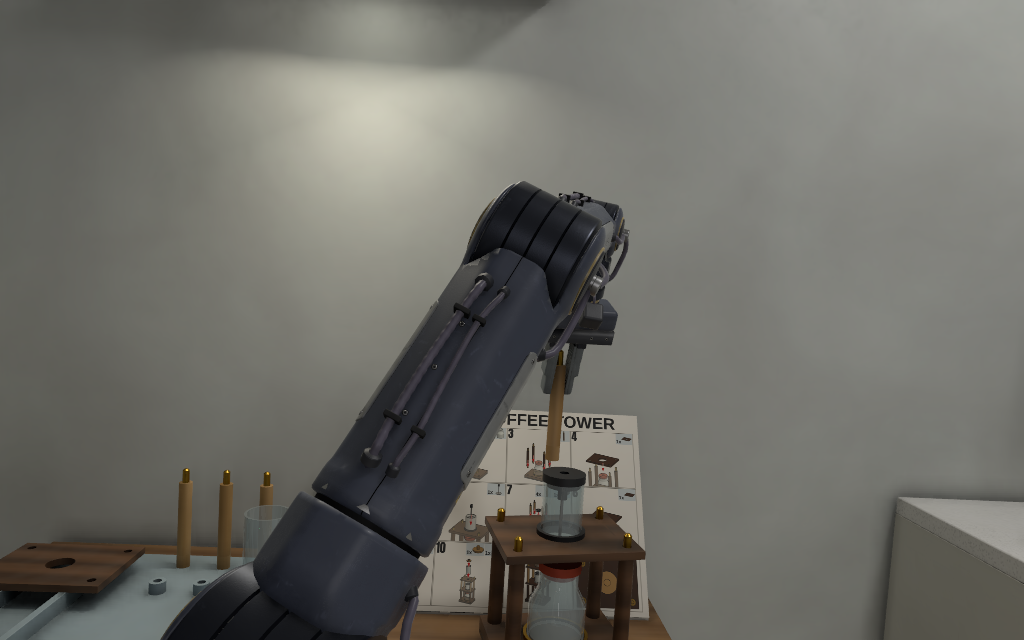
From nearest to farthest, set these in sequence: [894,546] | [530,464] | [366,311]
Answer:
[530,464], [366,311], [894,546]

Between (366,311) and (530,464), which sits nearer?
(530,464)

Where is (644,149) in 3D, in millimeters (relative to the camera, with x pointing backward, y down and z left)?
(-1141, -288, -224)

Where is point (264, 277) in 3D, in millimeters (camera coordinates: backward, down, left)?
(-1116, -70, 410)

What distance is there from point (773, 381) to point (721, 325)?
13.7 cm

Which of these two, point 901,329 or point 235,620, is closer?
point 235,620

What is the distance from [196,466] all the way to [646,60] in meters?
1.016

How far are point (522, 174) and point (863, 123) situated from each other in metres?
0.596

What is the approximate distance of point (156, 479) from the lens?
1.126 meters

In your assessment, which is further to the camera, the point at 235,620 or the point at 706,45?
the point at 706,45

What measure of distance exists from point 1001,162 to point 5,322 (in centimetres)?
170.5

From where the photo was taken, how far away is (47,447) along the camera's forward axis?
1112mm

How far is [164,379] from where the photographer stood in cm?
111.7

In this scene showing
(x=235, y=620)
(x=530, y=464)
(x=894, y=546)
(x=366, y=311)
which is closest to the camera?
(x=235, y=620)

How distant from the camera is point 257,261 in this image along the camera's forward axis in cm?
111.4

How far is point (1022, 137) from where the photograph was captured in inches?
46.44

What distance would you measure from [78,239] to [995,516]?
5.175ft

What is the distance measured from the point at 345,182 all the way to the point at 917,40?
100.4 centimetres

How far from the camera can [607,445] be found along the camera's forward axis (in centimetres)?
107.0

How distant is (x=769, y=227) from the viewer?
1.162 metres

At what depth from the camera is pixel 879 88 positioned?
1.159m

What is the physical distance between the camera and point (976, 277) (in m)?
1.191

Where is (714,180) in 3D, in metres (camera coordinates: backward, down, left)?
(-1.151, -0.238, -0.346)
